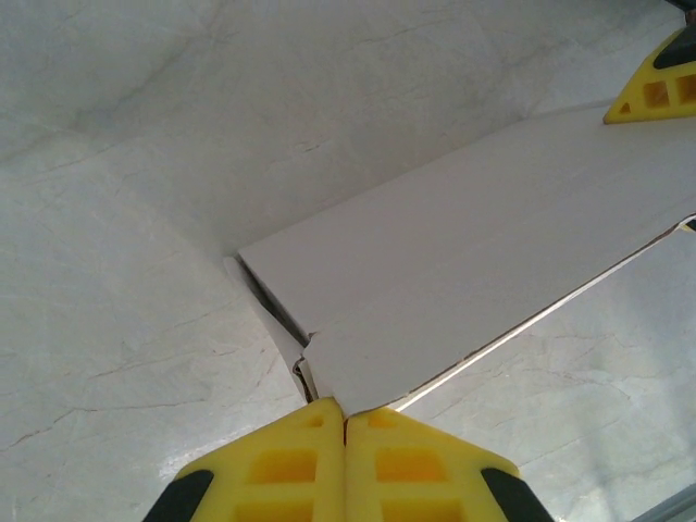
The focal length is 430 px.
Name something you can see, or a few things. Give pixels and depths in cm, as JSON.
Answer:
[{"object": "paper box", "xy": [468, 250], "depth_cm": 12.6}]

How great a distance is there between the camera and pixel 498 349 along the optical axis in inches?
10.96

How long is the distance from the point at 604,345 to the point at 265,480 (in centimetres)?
31.6

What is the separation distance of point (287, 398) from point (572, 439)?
21.9 centimetres

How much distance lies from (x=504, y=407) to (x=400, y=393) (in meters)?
0.234

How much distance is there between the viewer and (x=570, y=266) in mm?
104

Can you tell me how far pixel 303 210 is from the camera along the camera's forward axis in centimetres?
22.7

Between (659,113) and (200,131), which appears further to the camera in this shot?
(200,131)

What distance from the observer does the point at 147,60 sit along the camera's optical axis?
19.5 centimetres

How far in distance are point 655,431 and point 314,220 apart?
33.1 cm

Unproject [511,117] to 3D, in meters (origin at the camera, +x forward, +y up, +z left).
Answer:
(0.263, 0.090, -0.105)

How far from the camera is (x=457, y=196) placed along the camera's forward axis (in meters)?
0.169

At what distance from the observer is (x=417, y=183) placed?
0.209 metres

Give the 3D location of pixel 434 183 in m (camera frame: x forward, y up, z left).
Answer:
(0.197, 0.037, -0.043)

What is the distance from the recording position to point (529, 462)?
29.7cm

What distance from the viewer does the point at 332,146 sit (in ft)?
0.749

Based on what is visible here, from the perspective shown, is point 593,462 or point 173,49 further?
point 593,462

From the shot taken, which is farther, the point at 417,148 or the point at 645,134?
the point at 417,148
